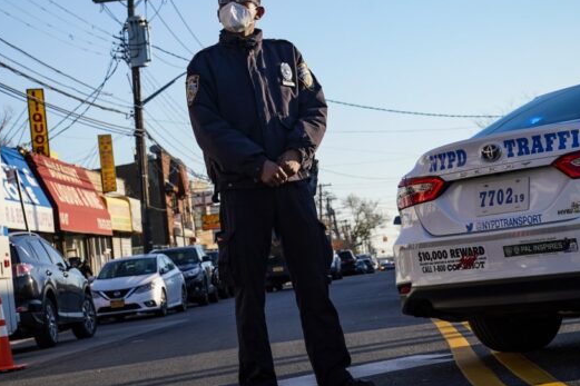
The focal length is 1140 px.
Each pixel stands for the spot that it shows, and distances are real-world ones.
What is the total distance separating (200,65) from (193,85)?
12 centimetres

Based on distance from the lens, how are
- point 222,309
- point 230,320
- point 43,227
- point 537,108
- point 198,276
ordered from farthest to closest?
point 43,227 → point 198,276 → point 222,309 → point 230,320 → point 537,108

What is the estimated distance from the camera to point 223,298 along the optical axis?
34.4 meters

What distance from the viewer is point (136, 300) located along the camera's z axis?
23017 millimetres

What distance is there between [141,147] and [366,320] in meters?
26.4

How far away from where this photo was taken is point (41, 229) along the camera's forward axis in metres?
34.1

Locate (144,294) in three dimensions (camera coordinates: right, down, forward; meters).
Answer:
(-2.94, 2.04, 23.05)

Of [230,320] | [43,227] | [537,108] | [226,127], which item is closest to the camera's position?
[226,127]

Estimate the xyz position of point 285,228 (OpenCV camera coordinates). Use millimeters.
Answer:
(-22, 178, 5725)

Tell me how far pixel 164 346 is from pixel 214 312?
10.1 m

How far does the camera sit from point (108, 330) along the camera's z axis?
19969mm

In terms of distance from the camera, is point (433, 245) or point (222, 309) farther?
point (222, 309)

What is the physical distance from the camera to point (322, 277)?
5.77 metres

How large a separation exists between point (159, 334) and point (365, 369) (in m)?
8.17

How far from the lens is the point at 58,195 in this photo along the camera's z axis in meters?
36.9

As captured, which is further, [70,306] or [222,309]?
[222,309]

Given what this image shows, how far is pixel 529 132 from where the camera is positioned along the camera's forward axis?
609 centimetres

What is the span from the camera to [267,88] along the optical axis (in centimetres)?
579

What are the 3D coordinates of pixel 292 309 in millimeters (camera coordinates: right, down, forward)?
(31, 1700, 16697)

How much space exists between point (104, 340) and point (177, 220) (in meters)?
61.6

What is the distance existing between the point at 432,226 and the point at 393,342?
2757 millimetres

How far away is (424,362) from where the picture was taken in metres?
7.13

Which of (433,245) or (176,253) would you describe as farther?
(176,253)
